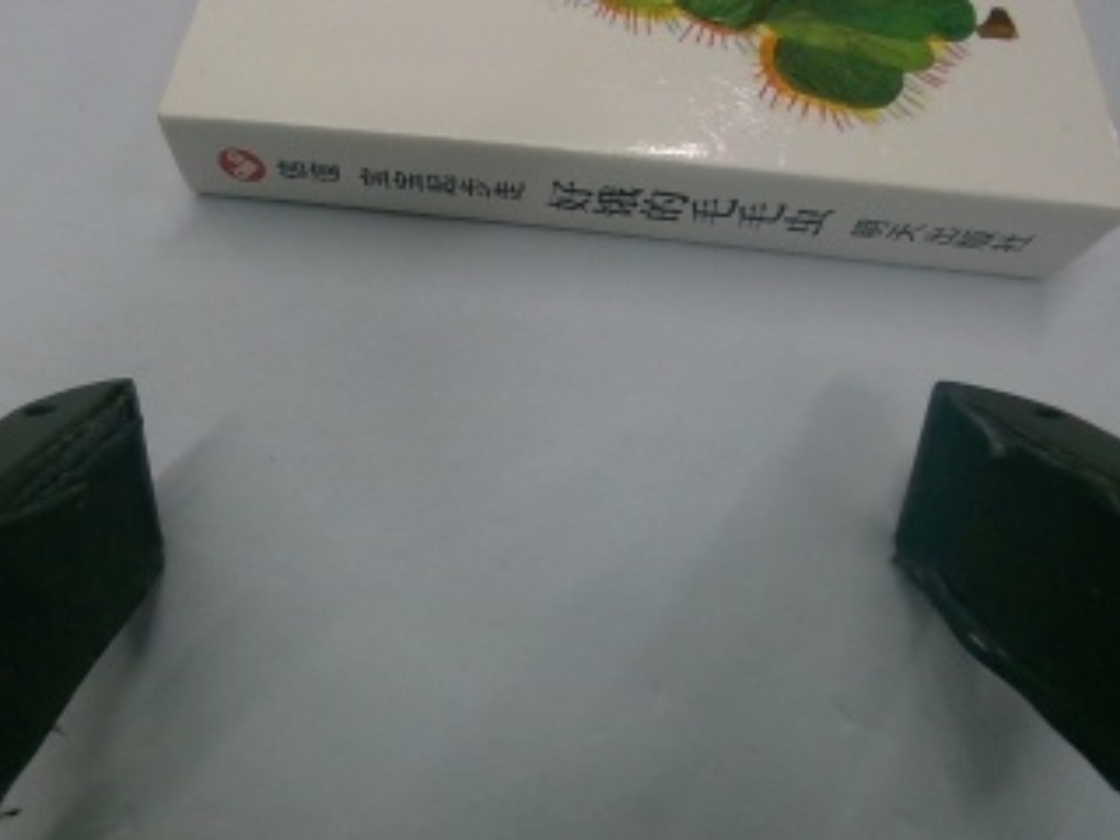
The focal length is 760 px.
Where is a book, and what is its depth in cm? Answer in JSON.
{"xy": [649, 131], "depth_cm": 10.1}
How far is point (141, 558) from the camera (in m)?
0.080
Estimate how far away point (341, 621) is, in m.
0.092
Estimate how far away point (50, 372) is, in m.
0.104
